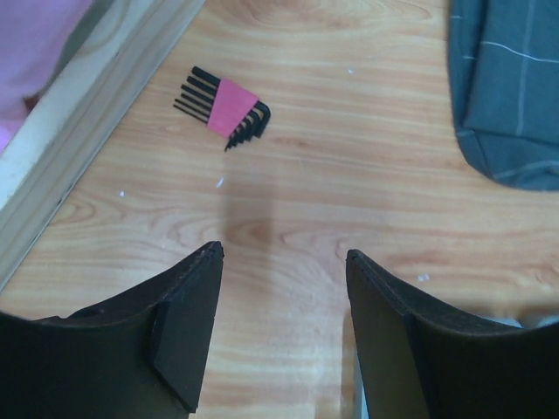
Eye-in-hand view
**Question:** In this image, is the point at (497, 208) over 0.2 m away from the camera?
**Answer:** Yes

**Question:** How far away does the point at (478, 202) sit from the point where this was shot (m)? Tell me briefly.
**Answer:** Roughly 0.26 m.

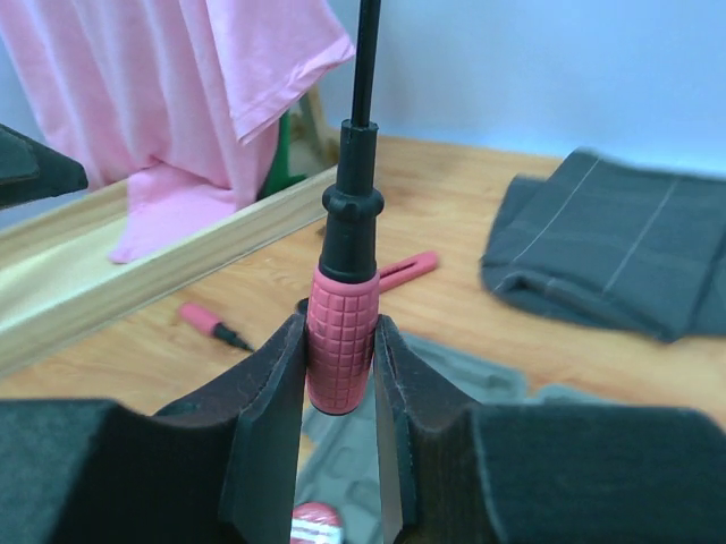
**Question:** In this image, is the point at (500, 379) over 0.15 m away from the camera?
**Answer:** Yes

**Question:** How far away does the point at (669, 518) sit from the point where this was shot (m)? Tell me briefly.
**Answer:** Roughly 0.03 m.

